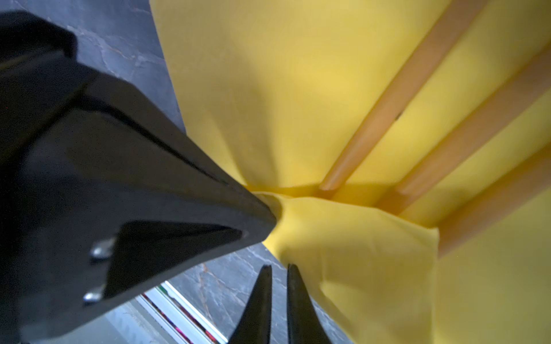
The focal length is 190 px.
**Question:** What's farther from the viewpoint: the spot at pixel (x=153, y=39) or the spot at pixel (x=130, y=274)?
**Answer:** The spot at pixel (x=153, y=39).

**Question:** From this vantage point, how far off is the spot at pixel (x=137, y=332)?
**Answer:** 197 mm.

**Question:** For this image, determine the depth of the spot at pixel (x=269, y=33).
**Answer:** 80 mm.

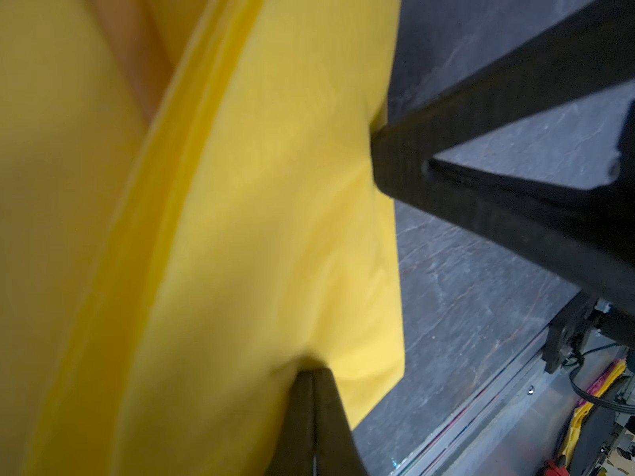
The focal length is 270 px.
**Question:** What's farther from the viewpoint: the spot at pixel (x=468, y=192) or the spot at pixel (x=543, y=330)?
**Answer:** The spot at pixel (x=543, y=330).

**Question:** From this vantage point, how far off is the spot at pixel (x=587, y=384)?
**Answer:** 474 mm.

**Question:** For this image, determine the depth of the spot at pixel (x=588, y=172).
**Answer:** 183 mm.

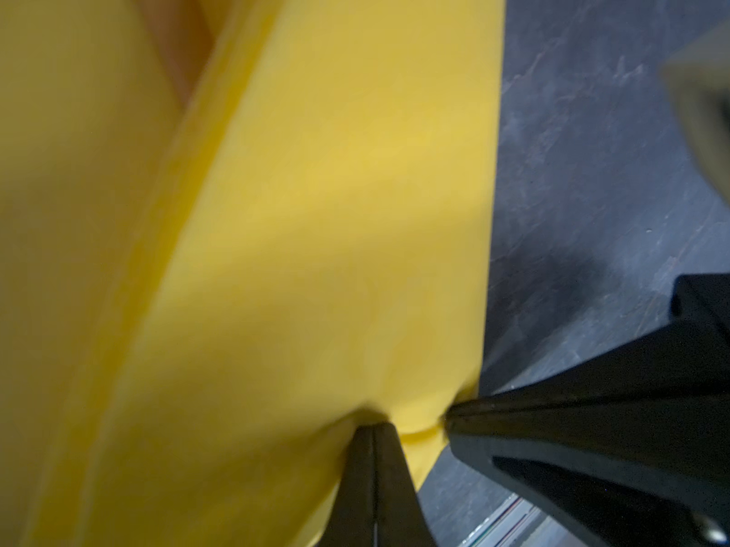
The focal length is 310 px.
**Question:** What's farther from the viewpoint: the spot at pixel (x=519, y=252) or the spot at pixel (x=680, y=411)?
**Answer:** The spot at pixel (x=519, y=252).

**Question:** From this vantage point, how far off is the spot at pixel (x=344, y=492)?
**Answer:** 69 mm.

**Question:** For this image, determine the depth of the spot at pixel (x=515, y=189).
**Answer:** 98 mm.

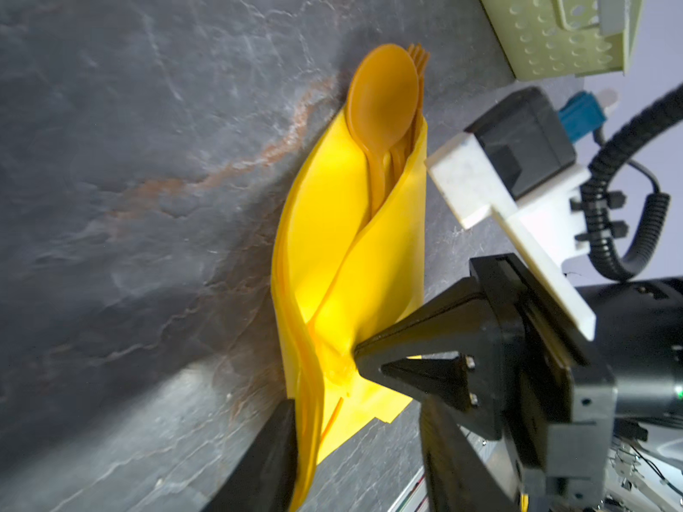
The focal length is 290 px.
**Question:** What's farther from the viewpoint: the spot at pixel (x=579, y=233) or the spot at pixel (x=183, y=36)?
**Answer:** The spot at pixel (x=579, y=233).

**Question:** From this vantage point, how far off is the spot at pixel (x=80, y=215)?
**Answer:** 86 mm.

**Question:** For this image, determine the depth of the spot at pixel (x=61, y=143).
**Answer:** 81 mm.

